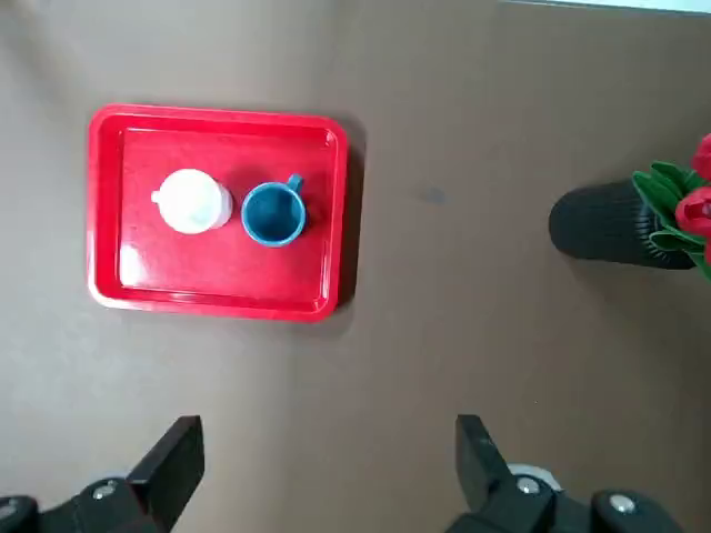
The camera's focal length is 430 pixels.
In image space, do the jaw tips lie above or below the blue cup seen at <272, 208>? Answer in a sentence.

The jaw tips appear below the blue cup seen at <272, 208> in the frame.

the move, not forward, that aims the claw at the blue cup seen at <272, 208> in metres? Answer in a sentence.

Getting the TCP in line with the blue cup seen at <272, 208> takes 0.105 metres to the left and 0.086 metres up.

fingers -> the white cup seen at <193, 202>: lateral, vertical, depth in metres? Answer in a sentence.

To touch the white cup seen at <193, 202>, the robot must shift its gripper 0.194 metres to the left, 0.092 metres up and 0.386 metres forward.

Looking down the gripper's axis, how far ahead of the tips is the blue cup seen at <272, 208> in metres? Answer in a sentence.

Along the tool axis, the blue cup seen at <272, 208> sits beyond the tool tip by 0.426 metres.

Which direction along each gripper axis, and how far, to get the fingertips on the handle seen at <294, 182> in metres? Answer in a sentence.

For the tool tip to get to the handle seen at <294, 182>, move it 0.069 metres to the left, 0.116 metres up and 0.386 metres forward.

